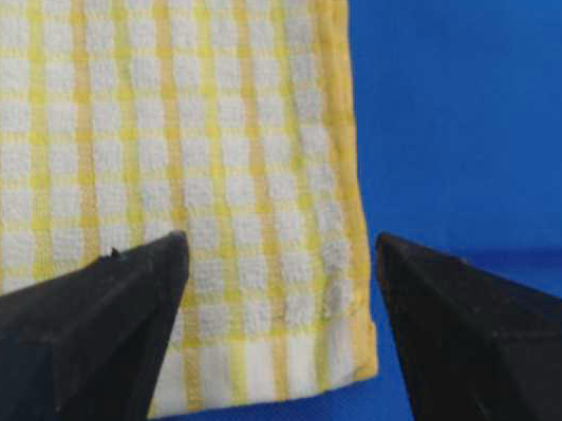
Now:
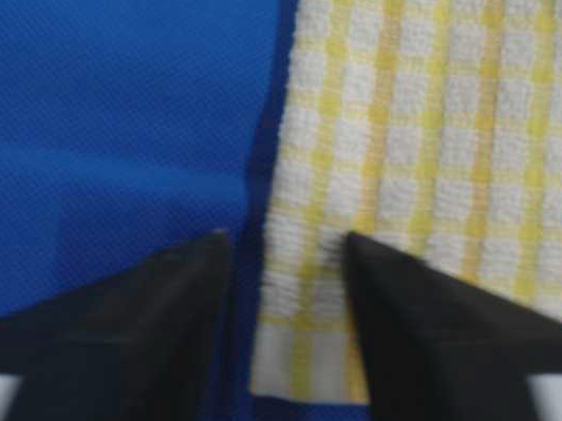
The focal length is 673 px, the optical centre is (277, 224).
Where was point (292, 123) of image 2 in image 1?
out of view
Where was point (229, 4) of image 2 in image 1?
out of view
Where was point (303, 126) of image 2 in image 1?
out of view
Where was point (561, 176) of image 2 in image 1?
[155, 210]
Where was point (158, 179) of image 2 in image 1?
out of view
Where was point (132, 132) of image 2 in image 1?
out of view
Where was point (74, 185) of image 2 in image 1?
out of view
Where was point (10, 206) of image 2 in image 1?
out of view
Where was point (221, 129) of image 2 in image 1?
out of view
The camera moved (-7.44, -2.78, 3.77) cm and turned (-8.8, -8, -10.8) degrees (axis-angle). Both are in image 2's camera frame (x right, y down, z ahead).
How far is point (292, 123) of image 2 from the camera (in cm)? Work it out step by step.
Match in image 1: out of view, so can't triangulate
Depth by eye ≈ 15.6 cm
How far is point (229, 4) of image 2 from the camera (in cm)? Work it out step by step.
Match in image 1: out of view, so can't triangulate
Depth by eye ≈ 16.1 cm
